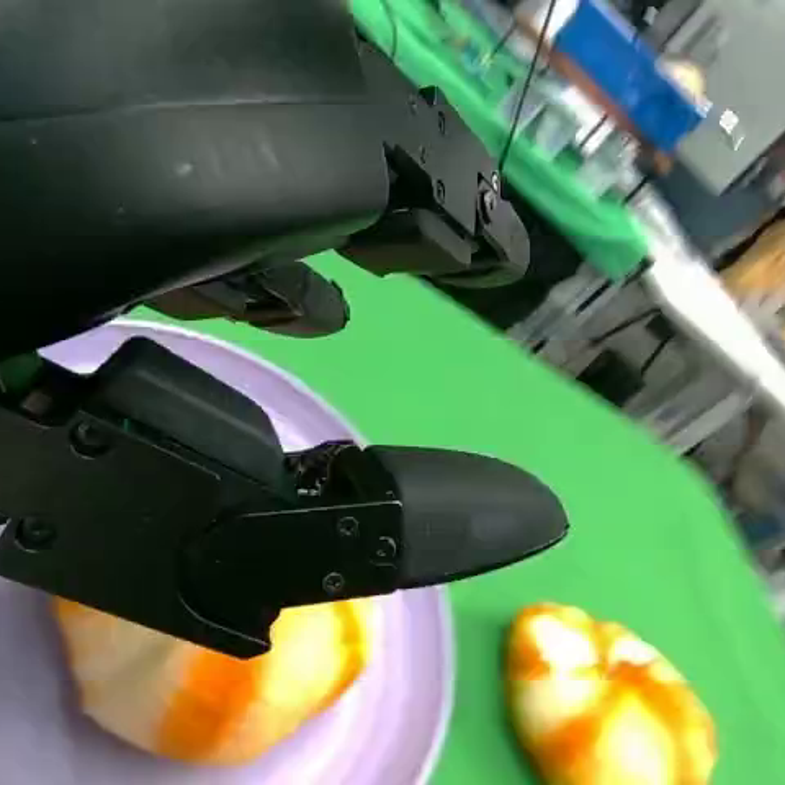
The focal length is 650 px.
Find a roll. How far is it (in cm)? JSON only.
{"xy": [205, 695], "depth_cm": 15.9}
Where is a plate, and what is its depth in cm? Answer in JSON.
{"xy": [401, 695], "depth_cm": 23.4}
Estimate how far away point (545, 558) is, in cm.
37.5
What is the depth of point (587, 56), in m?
0.89
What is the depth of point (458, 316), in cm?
53.6
